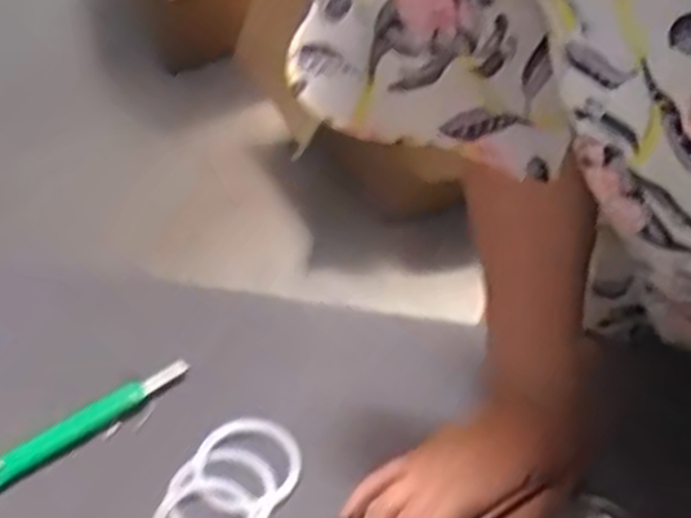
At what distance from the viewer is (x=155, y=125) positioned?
2.16m

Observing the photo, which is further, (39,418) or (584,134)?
(39,418)

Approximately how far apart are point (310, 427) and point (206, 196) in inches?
45.09

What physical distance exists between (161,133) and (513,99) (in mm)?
1832

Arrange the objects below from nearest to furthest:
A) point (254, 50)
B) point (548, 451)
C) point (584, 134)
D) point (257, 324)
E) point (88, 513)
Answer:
point (584, 134) < point (548, 451) < point (88, 513) < point (257, 324) < point (254, 50)

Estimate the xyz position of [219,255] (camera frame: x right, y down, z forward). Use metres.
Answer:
(-0.214, -0.005, 1.592)

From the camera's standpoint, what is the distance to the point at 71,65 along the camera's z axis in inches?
86.00

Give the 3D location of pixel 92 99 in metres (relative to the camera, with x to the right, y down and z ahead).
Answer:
(-0.576, -0.362, 2.120)

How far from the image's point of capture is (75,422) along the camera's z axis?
53.8 centimetres

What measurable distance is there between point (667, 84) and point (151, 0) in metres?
1.96

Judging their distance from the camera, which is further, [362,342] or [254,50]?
[254,50]

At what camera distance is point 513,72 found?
0.39 meters

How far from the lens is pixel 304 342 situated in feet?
1.87

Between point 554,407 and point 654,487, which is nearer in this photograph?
point 554,407

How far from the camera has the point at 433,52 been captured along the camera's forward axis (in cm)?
40.3

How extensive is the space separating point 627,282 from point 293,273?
43.25 inches

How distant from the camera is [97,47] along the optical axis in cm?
220.1

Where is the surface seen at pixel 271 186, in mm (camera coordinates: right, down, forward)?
(-134, -131, 1692)

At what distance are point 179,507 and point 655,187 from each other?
1.000 ft

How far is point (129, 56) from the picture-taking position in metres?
2.21

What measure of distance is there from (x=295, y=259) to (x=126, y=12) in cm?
97.3

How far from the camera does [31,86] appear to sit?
2.16 m

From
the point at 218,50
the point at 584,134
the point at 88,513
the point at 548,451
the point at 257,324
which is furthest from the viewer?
the point at 218,50
